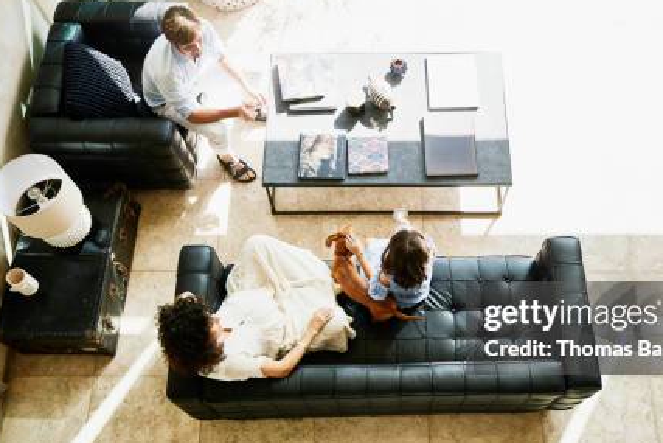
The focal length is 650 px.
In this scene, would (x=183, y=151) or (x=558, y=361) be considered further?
(x=183, y=151)

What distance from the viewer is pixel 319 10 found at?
15.0 feet

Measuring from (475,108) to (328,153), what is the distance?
0.85 meters

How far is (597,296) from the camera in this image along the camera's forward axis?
11.6ft

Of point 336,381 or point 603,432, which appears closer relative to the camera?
point 336,381

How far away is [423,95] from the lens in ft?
11.7

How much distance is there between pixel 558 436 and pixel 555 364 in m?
0.78

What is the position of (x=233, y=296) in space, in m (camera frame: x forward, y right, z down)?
(2.93, -0.43, 0.33)

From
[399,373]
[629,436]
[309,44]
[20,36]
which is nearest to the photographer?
[399,373]

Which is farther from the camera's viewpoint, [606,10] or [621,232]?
[606,10]

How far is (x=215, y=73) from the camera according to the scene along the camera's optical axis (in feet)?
13.4

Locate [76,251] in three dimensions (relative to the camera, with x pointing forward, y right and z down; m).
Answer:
(3.39, -1.28, 0.15)

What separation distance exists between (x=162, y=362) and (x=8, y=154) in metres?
1.35

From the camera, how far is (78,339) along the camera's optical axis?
3.24 metres

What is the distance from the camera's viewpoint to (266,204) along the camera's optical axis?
393 cm

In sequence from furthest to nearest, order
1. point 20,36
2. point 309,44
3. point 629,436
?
point 309,44, point 20,36, point 629,436

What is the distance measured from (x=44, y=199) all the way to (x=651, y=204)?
130 inches

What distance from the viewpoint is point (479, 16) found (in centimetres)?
448

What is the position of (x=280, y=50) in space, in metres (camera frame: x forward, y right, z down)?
(4.42, -0.34, -1.15)

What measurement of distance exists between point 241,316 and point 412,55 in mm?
1803

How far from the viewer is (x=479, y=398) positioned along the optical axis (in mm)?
2621

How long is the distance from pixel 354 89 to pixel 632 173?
178 cm

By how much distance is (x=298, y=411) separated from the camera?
2.91 metres
